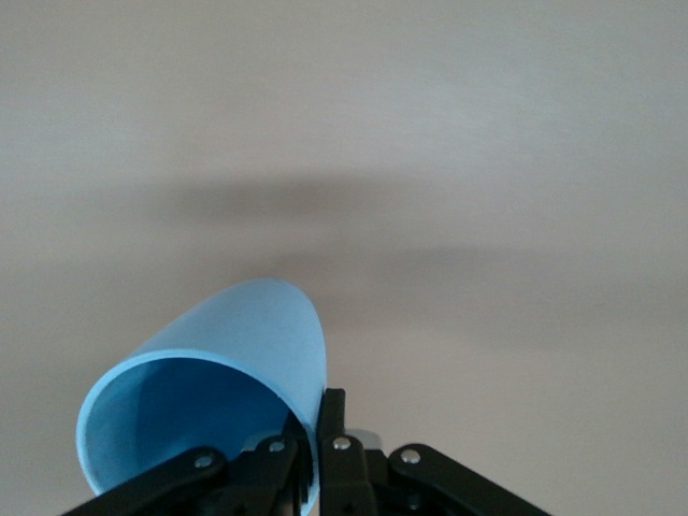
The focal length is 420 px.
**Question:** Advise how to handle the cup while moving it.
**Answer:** Keep a gentle but steady pinch on the cup's wall so it doesn't slip or get squashed.

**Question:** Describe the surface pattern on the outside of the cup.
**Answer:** Plain, with no visible pattern

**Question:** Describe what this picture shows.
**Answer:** A black gripper holds a light blue cup by its wall, with its open end facing the camera, against a plain greyish-beige background with soft shadows.

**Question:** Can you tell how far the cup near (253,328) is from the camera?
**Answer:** ~14.0 cm.

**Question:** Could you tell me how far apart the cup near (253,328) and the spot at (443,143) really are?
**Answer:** ~22.4 cm.

